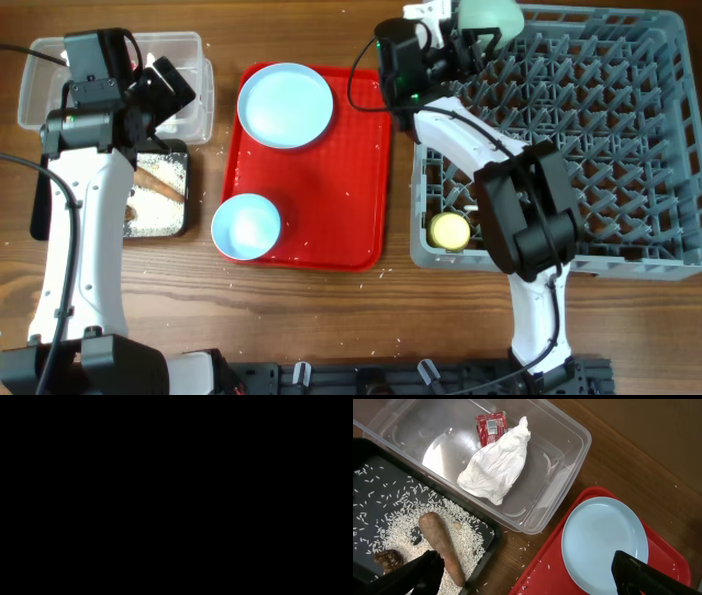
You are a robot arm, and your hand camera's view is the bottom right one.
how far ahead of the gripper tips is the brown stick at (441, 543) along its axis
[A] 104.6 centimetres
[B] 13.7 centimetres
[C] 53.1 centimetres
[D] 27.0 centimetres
[B]

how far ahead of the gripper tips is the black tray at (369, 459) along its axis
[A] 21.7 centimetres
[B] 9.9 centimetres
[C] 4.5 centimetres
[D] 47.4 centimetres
[A]

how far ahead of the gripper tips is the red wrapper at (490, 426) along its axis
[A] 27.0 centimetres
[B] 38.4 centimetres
[A]

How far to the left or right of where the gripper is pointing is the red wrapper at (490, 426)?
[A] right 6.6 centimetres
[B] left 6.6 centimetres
[B]

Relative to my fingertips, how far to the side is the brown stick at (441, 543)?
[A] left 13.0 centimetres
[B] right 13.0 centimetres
[A]

